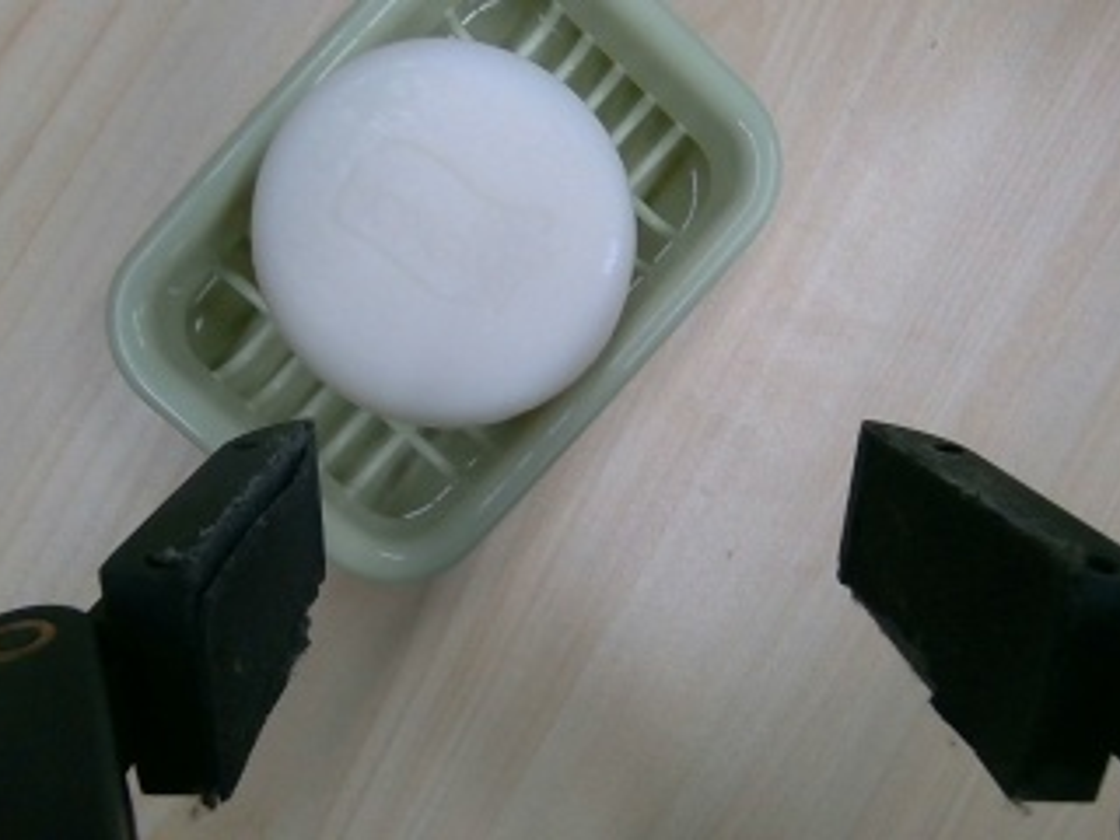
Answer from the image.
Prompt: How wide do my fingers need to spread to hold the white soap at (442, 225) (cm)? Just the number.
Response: 6

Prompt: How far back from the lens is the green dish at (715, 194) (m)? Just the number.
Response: 0.15

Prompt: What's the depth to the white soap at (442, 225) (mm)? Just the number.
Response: 123

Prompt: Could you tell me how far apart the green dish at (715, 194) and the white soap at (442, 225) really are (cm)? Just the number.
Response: 6

